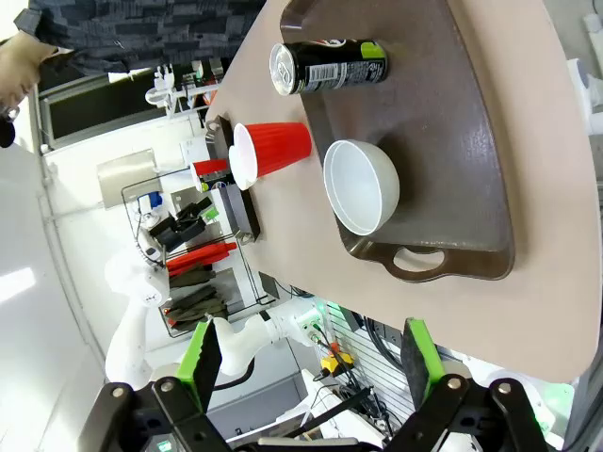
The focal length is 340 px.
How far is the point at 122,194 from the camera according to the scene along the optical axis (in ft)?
12.688

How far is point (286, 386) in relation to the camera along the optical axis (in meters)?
5.052

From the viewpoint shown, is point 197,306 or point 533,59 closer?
point 533,59

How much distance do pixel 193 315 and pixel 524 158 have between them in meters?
4.437

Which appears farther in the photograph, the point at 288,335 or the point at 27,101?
the point at 27,101

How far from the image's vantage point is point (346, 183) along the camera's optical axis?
0.434 meters

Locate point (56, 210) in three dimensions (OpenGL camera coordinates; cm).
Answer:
(-317.4, 29.3, -352.6)

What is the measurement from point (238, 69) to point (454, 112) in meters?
0.596

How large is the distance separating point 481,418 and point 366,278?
1.488 ft

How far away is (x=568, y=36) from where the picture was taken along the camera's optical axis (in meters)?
0.184

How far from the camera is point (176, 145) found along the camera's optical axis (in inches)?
162.31

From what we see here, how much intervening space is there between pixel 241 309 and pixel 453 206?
14.749ft

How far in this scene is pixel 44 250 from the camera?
3060 mm

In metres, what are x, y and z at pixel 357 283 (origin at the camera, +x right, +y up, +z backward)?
(0.087, -0.085, -0.569)

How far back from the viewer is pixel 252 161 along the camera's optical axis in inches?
20.65

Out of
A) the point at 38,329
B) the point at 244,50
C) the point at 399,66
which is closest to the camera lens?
the point at 399,66

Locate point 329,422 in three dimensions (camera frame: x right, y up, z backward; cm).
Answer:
(9.8, -79.9, -129.6)

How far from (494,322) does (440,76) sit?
0.257 metres

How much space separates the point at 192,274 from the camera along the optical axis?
4.153m

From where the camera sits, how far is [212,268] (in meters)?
4.416

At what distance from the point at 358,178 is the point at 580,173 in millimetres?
272

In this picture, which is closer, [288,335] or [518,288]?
[518,288]

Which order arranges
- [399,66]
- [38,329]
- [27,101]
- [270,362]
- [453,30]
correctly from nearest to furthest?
[453,30], [399,66], [38,329], [27,101], [270,362]
